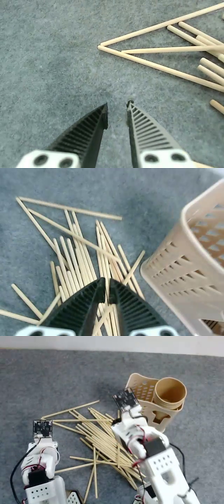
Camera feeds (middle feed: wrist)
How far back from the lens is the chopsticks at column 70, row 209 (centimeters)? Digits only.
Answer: 28.6
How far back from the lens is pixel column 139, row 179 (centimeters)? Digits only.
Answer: 33.0
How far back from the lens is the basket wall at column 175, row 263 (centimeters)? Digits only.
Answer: 15.1
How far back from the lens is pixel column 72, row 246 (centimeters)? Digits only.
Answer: 26.4
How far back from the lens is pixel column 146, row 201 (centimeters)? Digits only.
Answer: 31.0
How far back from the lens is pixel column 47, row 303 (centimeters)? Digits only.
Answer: 22.9
